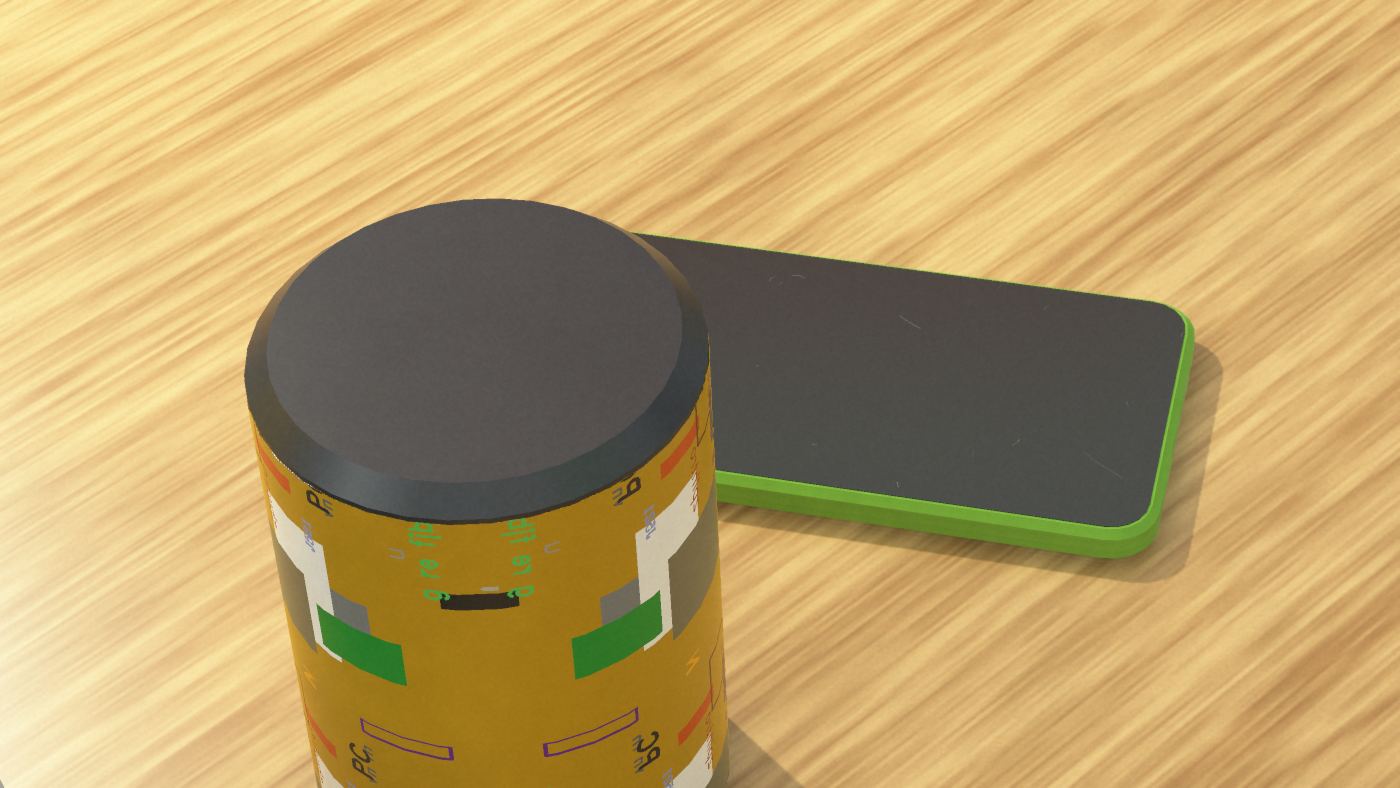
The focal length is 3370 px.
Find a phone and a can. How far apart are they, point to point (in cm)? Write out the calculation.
Phone: pixel (939, 398), depth ≈ 66.5 cm
Can: pixel (495, 504), depth ≈ 51.0 cm
Gap across the image ≈ 8.0 cm
Depth gap = 66.5 − 51.0 = 15.5 cm
Straight-line distance = √(gap across the image² + depth gap²) = √(8.0² + 15.5²) = 17.4 cm
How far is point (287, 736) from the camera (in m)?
0.62
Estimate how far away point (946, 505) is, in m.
0.64
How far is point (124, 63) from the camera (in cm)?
76.6
